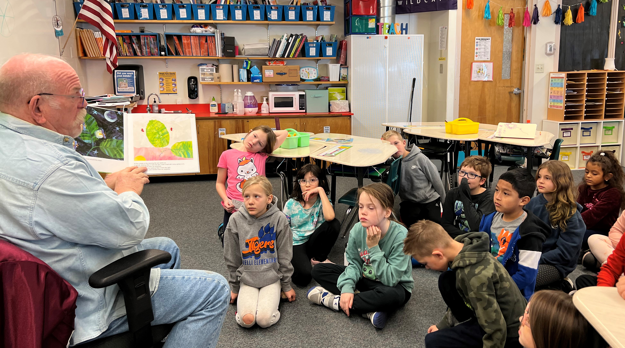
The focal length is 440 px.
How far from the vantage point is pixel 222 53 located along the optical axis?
5766 millimetres

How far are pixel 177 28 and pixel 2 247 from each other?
17.3 feet

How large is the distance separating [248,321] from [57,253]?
1151mm

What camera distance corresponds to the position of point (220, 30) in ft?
19.2

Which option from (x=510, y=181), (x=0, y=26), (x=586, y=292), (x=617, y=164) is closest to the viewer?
(x=586, y=292)

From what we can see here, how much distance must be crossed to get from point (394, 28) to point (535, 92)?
2.17 metres

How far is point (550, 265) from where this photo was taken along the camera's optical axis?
2.38 meters

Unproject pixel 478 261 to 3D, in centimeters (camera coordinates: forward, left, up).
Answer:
(158, -60, -31)

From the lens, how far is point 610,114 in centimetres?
588

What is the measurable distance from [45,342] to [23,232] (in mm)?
294

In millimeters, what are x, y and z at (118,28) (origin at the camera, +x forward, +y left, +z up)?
(5703, 2506, 1884)

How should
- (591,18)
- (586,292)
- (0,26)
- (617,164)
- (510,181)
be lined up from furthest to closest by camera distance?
(591,18) > (0,26) > (617,164) > (510,181) > (586,292)

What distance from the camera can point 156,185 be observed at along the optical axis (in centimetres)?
545

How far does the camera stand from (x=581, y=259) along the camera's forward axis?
2.87 meters

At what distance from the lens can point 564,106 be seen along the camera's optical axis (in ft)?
18.9

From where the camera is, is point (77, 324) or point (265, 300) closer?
point (77, 324)

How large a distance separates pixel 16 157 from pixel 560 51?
21.9 ft

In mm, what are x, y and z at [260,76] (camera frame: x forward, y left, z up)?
(5863, 685, 1293)

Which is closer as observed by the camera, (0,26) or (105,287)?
(105,287)

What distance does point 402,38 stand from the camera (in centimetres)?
595

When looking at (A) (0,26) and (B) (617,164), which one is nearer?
(B) (617,164)

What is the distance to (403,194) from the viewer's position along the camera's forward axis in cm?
355

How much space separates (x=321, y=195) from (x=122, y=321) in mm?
1640
